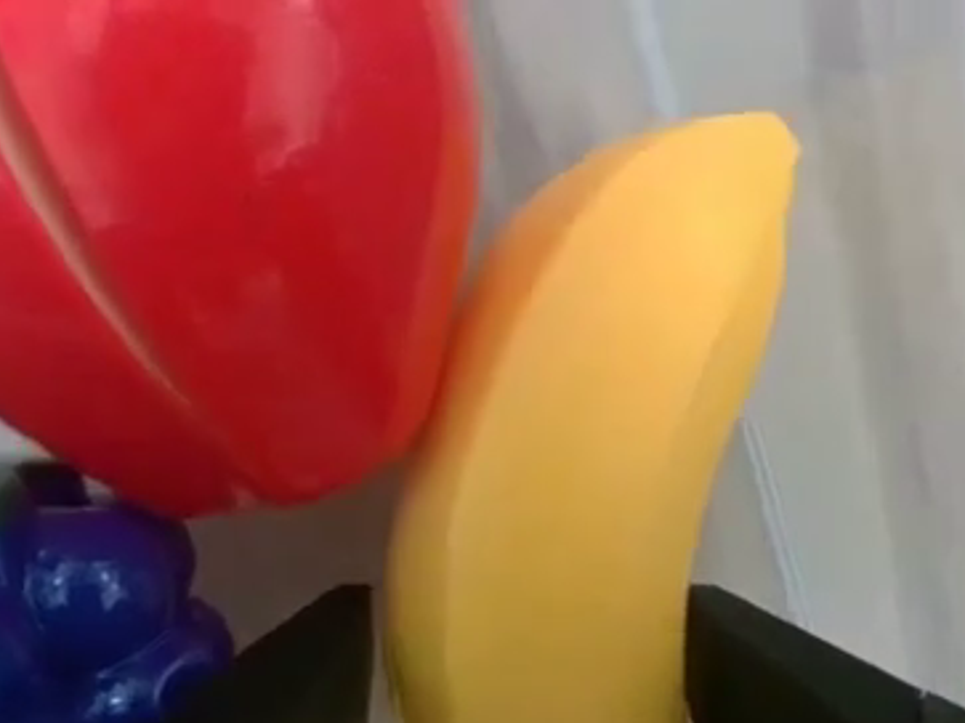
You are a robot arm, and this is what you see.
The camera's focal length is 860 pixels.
1. Scanning the photo from the right edge inward, does the yellow banana @ <551, 501> show up earlier than the red strawberry @ <128, 221>?
yes
2. If I tell someone standing where the camera is to look right of the yellow banana @ <551, 501> to find the red strawberry @ <128, 221>, is that correct advice?
no
